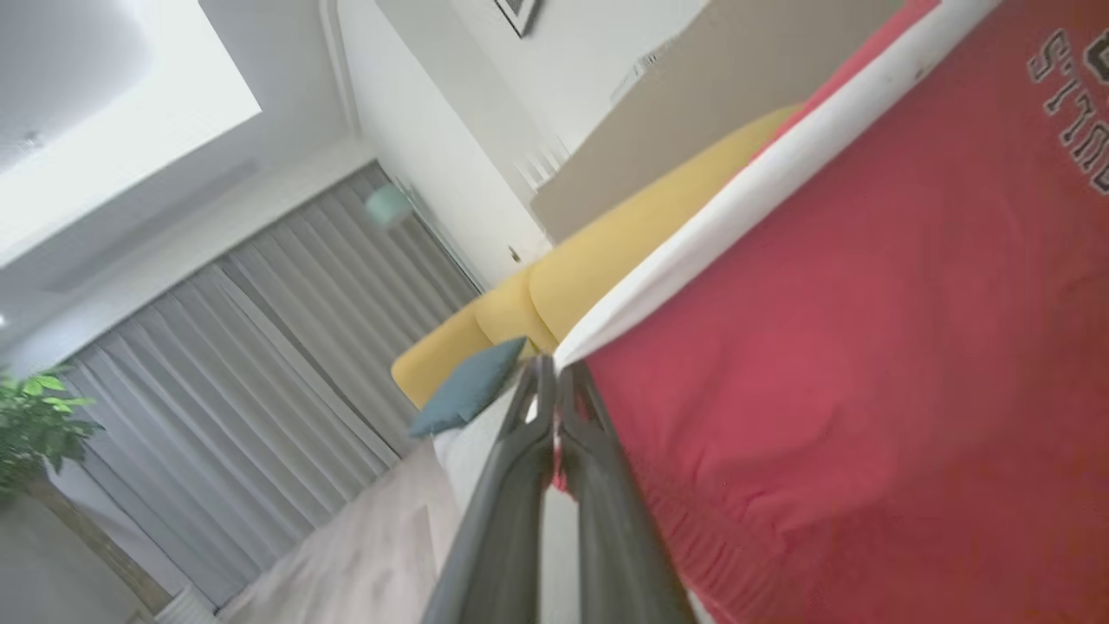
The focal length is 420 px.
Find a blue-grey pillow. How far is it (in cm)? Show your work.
Position in the image: (468, 391)
Edges: (432, 434), (512, 338)
Span in pixels = √((512 - 432)² + (434 - 338)²) = 125 px
True span ≈ 50.6 cm
Distance = focal length × true span / span in pixels = 420 × 50.6 / 125 = 170.0 cm
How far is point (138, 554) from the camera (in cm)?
267.2
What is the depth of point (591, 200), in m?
1.45
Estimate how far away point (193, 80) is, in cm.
201.5
